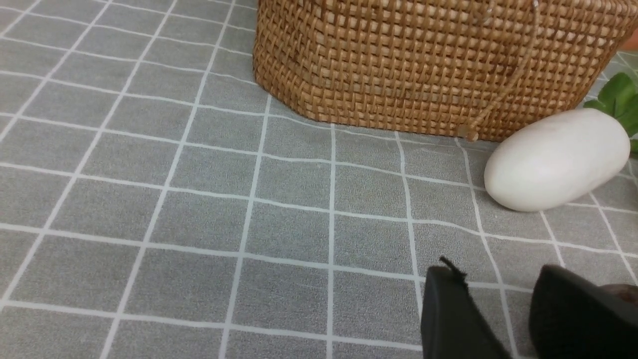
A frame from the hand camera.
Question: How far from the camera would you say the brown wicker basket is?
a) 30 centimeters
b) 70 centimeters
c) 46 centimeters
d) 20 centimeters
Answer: a)

